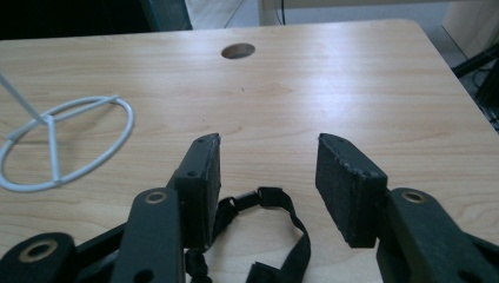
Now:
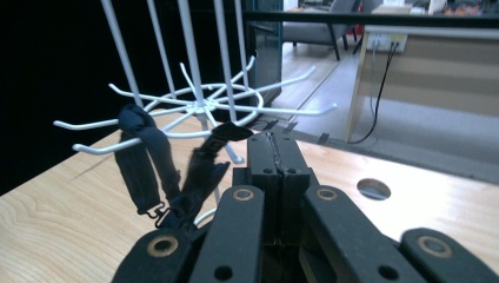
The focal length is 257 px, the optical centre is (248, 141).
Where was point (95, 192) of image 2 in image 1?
out of view
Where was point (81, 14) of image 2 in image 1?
out of view
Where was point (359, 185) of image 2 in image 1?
[224, 52]
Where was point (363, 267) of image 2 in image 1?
on the gripper
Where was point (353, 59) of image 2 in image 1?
out of view
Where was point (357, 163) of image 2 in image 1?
[225, 35]
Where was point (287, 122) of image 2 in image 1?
hidden
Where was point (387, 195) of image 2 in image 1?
[252, 51]
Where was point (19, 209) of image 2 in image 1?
out of view
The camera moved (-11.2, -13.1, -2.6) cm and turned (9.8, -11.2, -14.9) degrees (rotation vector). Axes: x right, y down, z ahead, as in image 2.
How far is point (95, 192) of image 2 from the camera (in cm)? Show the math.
Match in image 1: out of view, so can't triangulate
Estimated depth ≈ 42.4 cm
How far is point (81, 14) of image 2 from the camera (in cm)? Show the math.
Match in image 1: out of view, so can't triangulate
Estimated depth ≈ 91.6 cm
